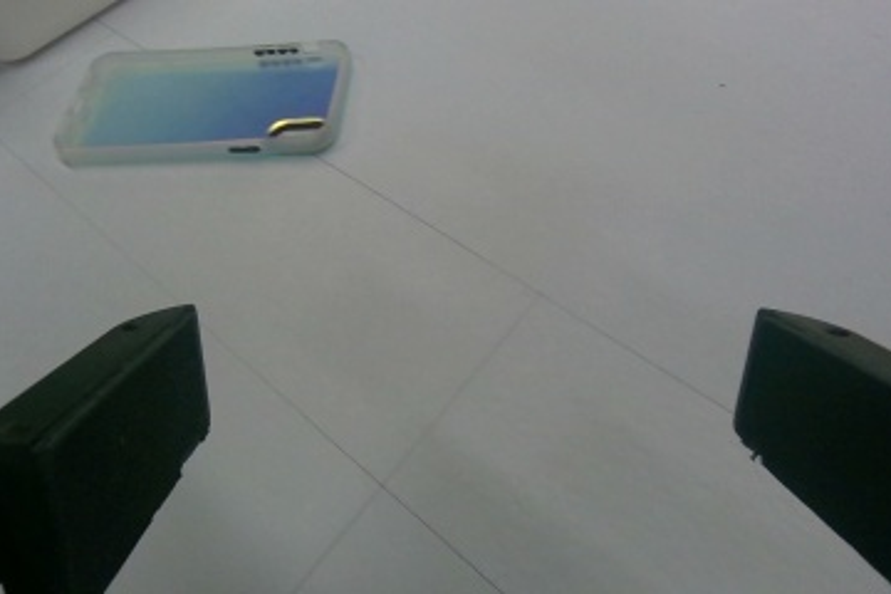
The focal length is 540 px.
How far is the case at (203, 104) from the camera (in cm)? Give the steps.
Real size ≈ 14.8 cm
Endpoints: (68, 112), (345, 96)
Size in the image = √((345 - 68)² + (112 - 96)²) = 277 px
Distance = focal length · real size / size in the image = 540 · 14.8 / 277 = 28.9 cm
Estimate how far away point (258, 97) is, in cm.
27.5
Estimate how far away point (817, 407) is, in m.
0.08
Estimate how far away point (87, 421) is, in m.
0.06
